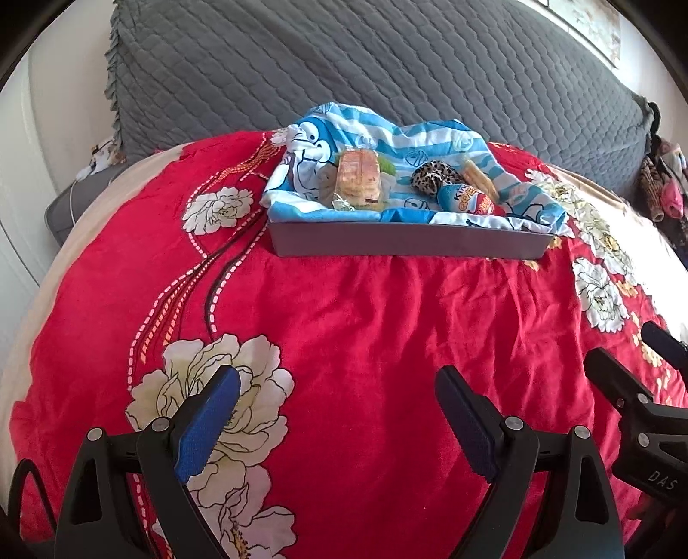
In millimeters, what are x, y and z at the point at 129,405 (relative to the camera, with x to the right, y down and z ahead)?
(-146, 77, 129)

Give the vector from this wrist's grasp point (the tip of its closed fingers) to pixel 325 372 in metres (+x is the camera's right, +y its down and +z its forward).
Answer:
(-0.010, 0.017, 0.040)

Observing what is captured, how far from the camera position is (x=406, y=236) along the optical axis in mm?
226

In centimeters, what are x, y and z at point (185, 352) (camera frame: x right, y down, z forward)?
(-11.5, 4.3, 17.1)

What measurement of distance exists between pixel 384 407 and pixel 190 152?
51.4 centimetres

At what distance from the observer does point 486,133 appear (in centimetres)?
54.0

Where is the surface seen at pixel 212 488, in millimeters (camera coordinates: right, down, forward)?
(-75, 114, 112)

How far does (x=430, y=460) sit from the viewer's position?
5.04 inches

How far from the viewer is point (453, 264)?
0.756ft

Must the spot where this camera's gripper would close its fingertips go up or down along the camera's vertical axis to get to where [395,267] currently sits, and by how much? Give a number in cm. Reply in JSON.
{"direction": "up", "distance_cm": 5.9}

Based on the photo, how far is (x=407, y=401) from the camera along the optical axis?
155 millimetres

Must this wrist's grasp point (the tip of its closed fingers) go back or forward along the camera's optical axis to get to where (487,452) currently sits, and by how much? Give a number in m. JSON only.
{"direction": "back", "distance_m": 0.069}

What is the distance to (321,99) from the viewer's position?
0.490 metres

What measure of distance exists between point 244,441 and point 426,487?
0.113m

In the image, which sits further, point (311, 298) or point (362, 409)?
point (311, 298)

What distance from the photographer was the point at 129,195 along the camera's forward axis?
0.319 metres

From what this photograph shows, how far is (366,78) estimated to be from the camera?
0.455m

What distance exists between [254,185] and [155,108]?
0.497 meters

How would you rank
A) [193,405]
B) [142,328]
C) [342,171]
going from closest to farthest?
[193,405]
[142,328]
[342,171]

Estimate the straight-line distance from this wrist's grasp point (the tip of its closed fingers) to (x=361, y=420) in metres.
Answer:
0.048

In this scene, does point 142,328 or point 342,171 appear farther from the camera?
point 342,171

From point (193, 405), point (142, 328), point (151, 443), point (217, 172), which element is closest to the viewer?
point (151, 443)

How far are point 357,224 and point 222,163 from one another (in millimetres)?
284

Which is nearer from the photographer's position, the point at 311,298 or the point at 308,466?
the point at 308,466

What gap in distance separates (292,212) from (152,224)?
0.637ft

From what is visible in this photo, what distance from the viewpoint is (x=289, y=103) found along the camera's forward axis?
489 millimetres

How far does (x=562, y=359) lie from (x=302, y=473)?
0.215m
